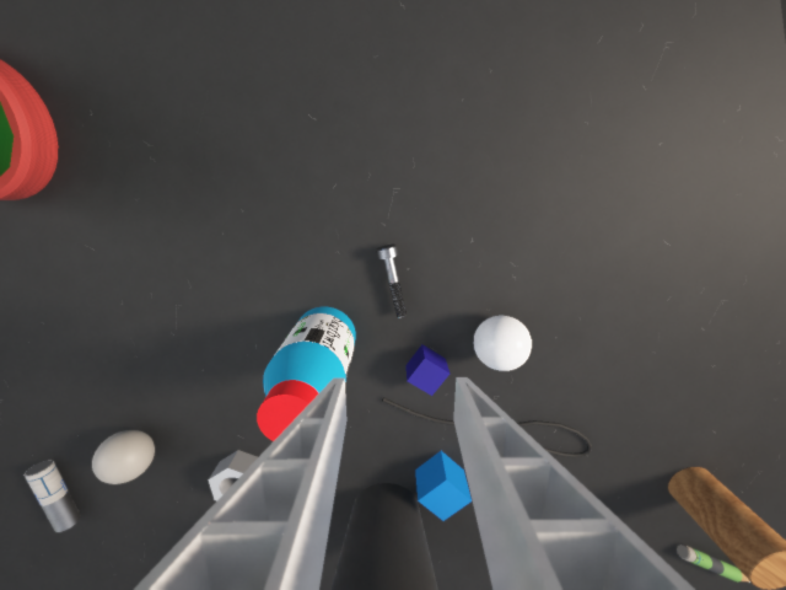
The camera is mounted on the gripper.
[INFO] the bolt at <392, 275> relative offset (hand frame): 0.2 cm left / 0.6 cm up / 13.6 cm forward
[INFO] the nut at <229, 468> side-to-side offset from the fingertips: 13.8 cm left
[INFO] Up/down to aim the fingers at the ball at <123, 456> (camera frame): down
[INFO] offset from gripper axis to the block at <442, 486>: 3.8 cm right / 16.4 cm down
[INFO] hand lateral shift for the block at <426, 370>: 2.3 cm right
